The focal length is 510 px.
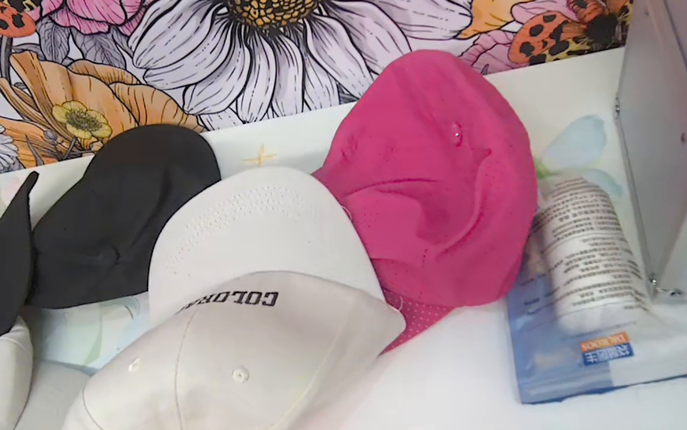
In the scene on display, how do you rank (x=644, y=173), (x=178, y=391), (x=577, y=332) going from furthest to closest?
(x=644, y=173) > (x=577, y=332) > (x=178, y=391)

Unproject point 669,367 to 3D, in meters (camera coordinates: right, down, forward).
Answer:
(0.176, 0.078, 0.297)

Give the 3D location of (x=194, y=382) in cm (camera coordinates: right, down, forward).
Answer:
(-8.5, 8.8, 27.6)

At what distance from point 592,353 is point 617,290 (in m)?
0.04

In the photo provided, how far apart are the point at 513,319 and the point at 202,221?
0.23m

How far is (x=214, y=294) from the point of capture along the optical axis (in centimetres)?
32.1

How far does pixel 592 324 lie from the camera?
0.30 meters

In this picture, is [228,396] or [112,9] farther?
[112,9]

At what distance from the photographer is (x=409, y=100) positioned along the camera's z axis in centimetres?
39.6

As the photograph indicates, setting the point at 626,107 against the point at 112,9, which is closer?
the point at 626,107

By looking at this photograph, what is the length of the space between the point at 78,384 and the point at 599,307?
1.254ft

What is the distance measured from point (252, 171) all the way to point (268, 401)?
163 millimetres

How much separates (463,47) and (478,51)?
1.5 centimetres

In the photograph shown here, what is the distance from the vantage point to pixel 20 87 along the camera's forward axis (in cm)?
49.5

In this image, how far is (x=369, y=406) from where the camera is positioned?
1.094 ft

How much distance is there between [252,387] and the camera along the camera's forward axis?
0.28 metres

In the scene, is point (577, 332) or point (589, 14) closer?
point (577, 332)

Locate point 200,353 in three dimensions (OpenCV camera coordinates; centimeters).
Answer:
(-8.3, 7.4, 28.0)

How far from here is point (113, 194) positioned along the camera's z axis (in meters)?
0.40

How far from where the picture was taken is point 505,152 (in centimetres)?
32.1

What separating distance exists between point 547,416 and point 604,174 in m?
0.17

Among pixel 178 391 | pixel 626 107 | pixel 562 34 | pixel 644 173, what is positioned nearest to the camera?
pixel 178 391

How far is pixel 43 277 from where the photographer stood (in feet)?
1.36
